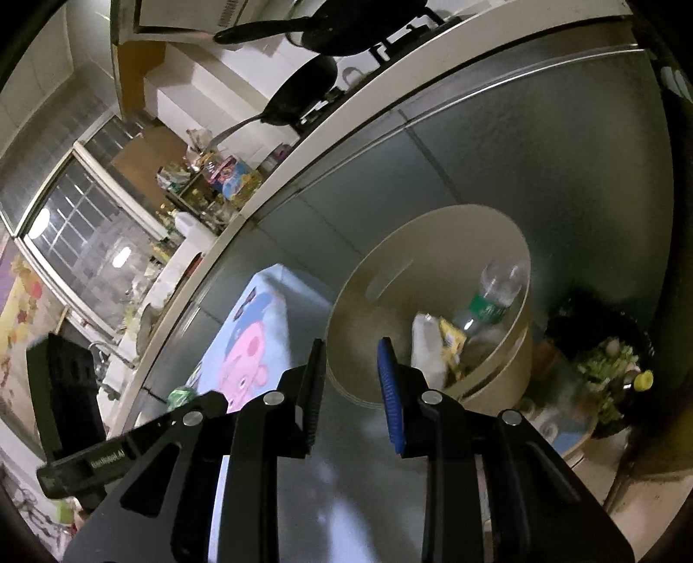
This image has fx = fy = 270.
Q1. I'm wondering how far the point at column 549, row 312 is from the point at column 502, row 362. (Unit: centimetres) Format: JSON
A1. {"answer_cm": 46.7}

Q2. Distance, the point at column 458, row 154 to the point at column 453, row 153, in centimetres? Format: JSON
A2. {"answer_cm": 0.7}

Q3. Am I right that the point at column 549, row 312 is closer to the camera than the point at column 432, row 96, or not? Format: JSON
A3. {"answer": false}

Q4. Give the range difference of the point at column 453, row 153 relative to the point at column 502, row 362. (Unit: centimetres) Format: JSON
A4. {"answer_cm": 17.1}

Q5. Compute the depth of the point at column 458, row 154 in camera coordinates. (Unit: centimetres) Format: JSON
A5. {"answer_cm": 32.1}

Q6. Compared with the point at column 198, row 175, is the point at column 211, row 387 closer to the camera? Format: JSON
A6. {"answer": true}

